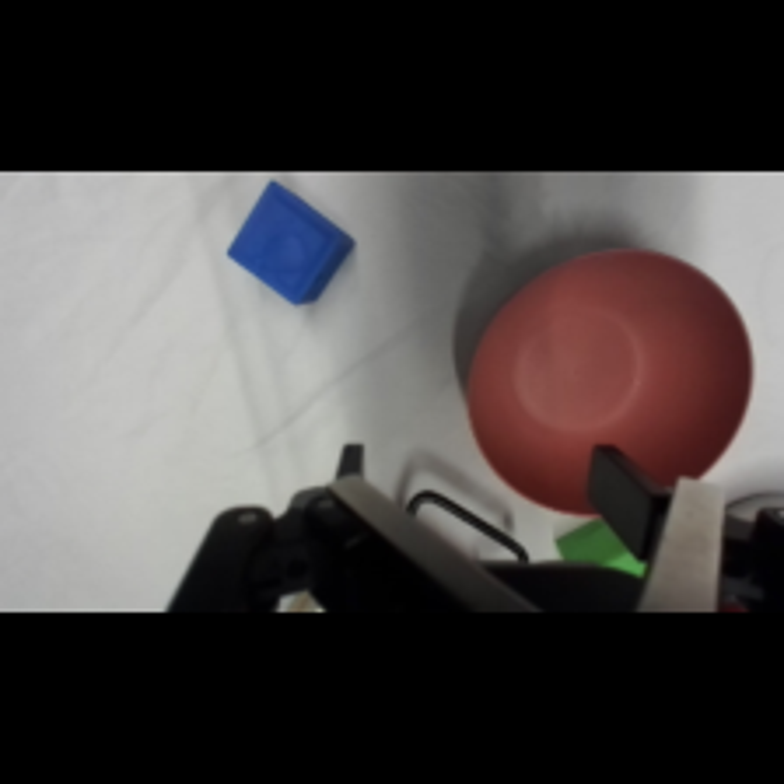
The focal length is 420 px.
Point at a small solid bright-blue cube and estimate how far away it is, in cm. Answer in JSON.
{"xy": [285, 239], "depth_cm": 27.3}
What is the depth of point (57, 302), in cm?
34.5
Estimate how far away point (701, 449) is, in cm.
28.5
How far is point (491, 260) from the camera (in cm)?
31.4
